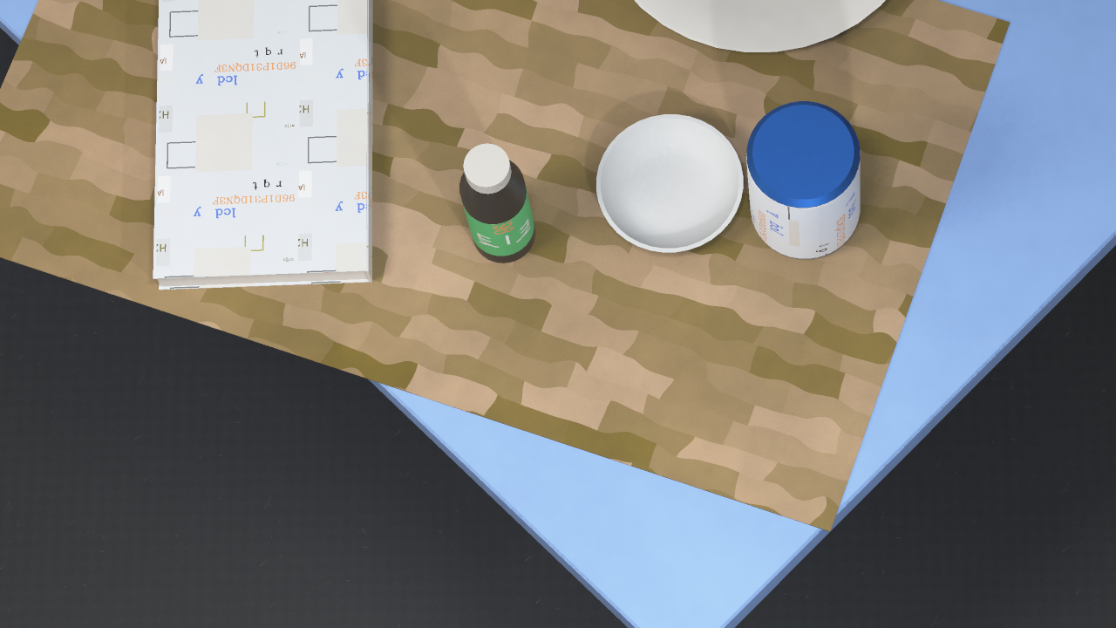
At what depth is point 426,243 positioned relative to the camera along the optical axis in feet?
8.619

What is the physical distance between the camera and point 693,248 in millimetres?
2591

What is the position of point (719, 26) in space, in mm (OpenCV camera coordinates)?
(111, -197, 2645)

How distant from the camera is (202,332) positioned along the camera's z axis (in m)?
3.317

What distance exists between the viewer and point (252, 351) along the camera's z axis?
10.854ft

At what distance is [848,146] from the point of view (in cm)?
250.9

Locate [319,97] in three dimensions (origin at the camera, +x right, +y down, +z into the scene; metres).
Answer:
(-0.163, -0.148, 2.641)

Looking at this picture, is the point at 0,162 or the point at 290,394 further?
the point at 290,394

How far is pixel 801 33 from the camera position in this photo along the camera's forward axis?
2636 mm

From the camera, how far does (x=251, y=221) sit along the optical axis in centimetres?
261.6

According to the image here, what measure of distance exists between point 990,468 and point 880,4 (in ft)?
2.288

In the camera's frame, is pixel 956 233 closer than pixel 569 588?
Yes

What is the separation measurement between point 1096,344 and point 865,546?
0.860 ft

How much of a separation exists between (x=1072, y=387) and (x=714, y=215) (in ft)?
2.379

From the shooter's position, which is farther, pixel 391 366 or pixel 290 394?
pixel 290 394

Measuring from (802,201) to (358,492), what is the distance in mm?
858

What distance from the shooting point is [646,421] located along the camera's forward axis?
2.576 metres
